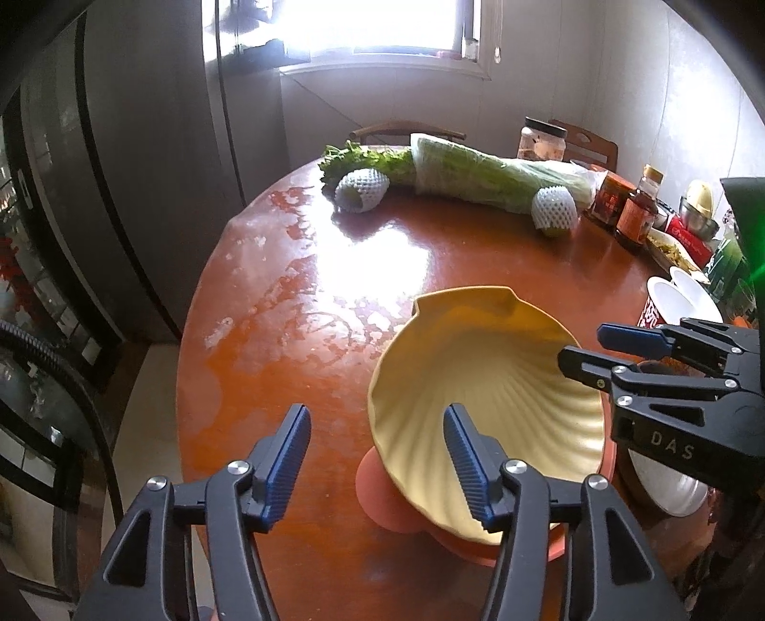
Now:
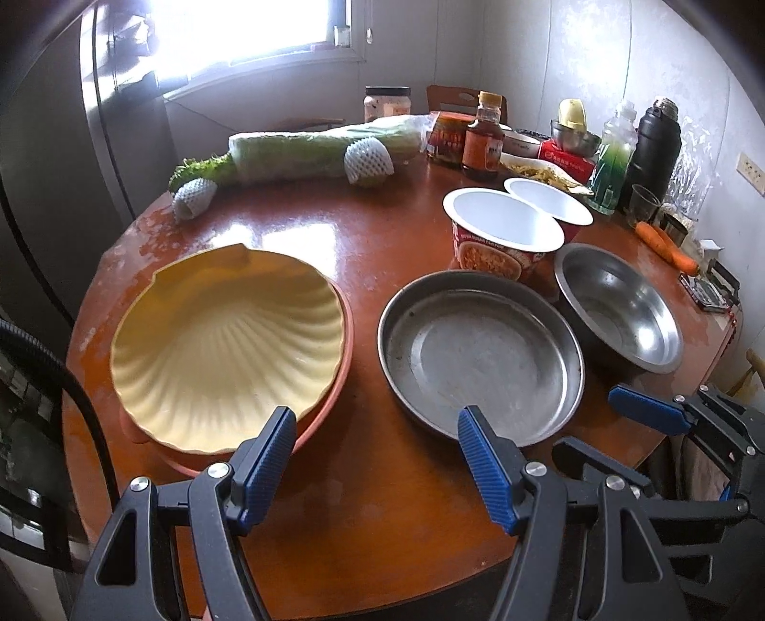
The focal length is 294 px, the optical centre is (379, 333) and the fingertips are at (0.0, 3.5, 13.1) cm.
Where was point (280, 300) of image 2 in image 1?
[540, 364]
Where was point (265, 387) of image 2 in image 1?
[534, 459]
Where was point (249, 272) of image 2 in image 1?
[511, 324]
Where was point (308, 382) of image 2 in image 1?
[575, 460]
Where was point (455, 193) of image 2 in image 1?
[652, 279]
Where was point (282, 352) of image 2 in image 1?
[544, 423]
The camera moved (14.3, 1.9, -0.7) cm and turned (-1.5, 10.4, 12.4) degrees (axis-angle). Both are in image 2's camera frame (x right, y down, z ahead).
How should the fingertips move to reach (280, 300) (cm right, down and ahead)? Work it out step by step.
Same point in image 1: (540, 364)
Lens distortion: too large to triangulate
Estimated depth: about 19.6 cm
Right of the camera: about -7.0 cm
Down from the camera: about -2.3 cm
From the fingertips = (right, down, depth) - fingertips = (-7.0, -2.3, 19.6) - (0.0, 3.5, 13.1) = (-7.0, -5.8, 6.5) cm
Would closing now pinch that exact spot? no
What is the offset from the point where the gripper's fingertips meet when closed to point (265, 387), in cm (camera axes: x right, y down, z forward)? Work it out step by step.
Same point in image 1: (534, 459)
Lens distortion: too large to triangulate
Estimated depth: about 16.3 cm
Right of the camera: about -6.8 cm
Down from the camera: about 3.2 cm
From the fingertips = (right, down, depth) - fingertips = (-6.8, 3.2, 16.3) - (0.0, 3.5, 13.1) = (-6.8, -0.3, 3.2) cm
Would closing now pinch that exact spot? no
